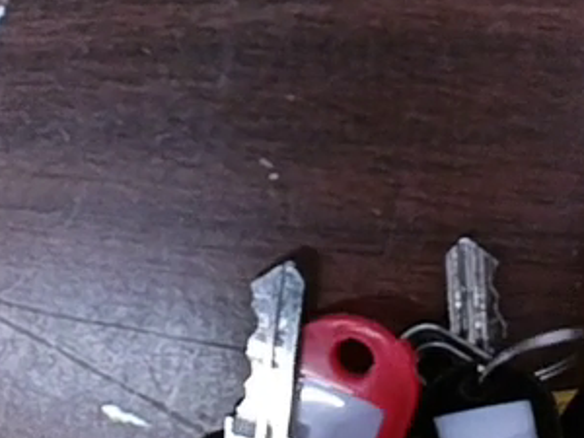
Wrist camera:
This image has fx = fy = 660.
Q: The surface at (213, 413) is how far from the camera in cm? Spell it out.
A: Eleven centimetres
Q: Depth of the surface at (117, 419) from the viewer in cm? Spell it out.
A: Eleven centimetres
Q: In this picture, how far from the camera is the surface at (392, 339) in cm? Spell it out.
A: Nine centimetres
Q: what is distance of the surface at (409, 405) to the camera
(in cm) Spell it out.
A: Nine centimetres
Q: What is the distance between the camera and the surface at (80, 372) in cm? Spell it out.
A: Eleven centimetres
